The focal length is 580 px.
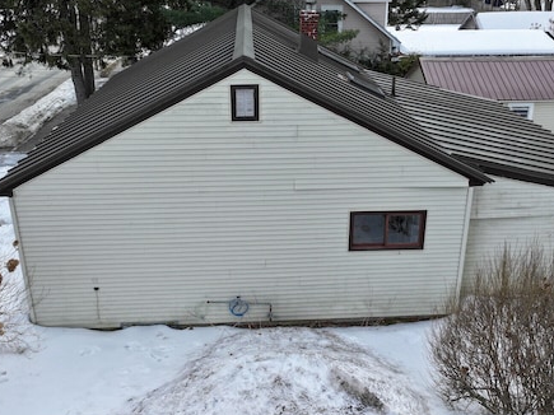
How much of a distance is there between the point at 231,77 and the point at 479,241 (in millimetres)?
6111

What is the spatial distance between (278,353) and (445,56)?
19.1 meters

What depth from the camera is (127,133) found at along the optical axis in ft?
33.2

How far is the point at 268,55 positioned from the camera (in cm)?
1127

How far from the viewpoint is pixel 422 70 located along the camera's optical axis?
21.9m

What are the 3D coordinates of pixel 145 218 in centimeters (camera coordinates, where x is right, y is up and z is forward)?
(-243, -20, 1078)

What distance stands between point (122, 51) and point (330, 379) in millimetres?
19880

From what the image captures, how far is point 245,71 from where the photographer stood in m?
9.70

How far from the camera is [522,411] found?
813 cm

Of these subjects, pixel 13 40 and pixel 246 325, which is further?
pixel 13 40

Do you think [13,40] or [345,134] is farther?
[13,40]

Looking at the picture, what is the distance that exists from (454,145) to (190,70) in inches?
220

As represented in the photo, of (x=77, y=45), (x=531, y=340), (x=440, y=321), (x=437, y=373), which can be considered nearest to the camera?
(x=531, y=340)

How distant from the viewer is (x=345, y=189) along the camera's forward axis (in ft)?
35.3

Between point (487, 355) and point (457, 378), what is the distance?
588mm

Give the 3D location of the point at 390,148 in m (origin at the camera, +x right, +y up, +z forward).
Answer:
(2.07, 1.08, 10.48)

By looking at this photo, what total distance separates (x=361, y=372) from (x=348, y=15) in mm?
24216

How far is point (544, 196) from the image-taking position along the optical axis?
454 inches

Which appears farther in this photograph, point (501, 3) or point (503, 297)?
point (501, 3)

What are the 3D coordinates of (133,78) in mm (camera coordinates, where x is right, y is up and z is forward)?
(-4104, 3694, 16402)

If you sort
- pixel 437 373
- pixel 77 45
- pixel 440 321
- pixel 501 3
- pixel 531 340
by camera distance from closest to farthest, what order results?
1. pixel 531 340
2. pixel 437 373
3. pixel 440 321
4. pixel 77 45
5. pixel 501 3

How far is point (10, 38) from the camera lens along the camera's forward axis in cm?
2366

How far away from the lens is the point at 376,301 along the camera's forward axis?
38.3ft
